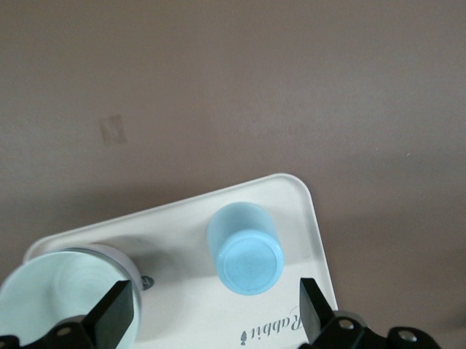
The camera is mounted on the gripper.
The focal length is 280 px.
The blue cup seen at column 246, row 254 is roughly 5.6 centimetres across.
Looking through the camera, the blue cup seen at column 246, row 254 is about 23.3 centimetres away.
